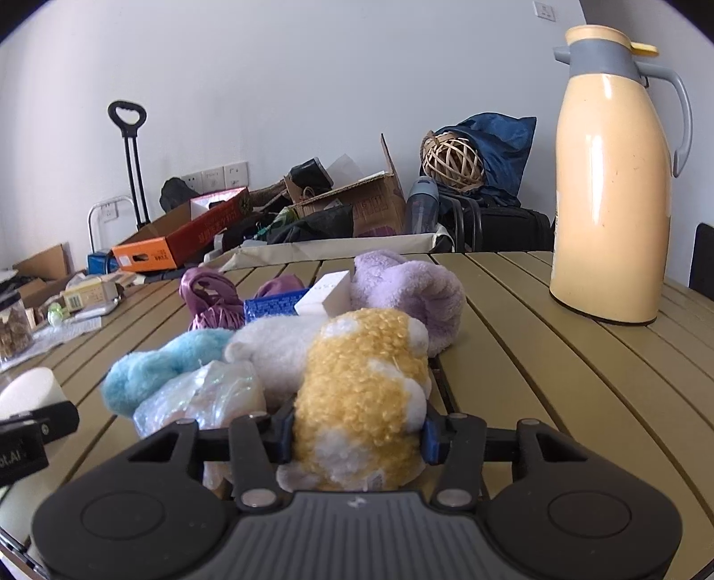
Let me know the depth of the yellow plush toy at <364, 384>. [centimetres] No need to be exact. Write numbers in words.
Eleven centimetres
Give an estimate of the distance between pixel <156, 120> and the yellow plush toy at <364, 384>. [centimetres] No need to be exact. Write numbers in words.
One hundred thirty-three centimetres
What distance is pixel <340, 279> from the camera at in centimetres? No need to be exact. Write numbers in words.
Twenty-one centimetres
Find the depth of pixel <559, 204>. [centimetres] No need to be exact. Write numbers in words.
Thirty centimetres
Work out how far pixel <347, 90> is from the camera's viewpoint. [centimetres] No need to be exact. Write numbers in words.
Ninety-six centimetres
Pick the farther one: pixel <268, 432> or pixel <156, 120>.
Pixel <156, 120>
quick check: pixel <247, 224> or pixel <139, 517> closer to cam?
Pixel <139, 517>
What distance separates pixel <247, 224> from pixel <268, 432> in centimetres? No need to be exact. Write numbers in words.
Sixty-seven centimetres
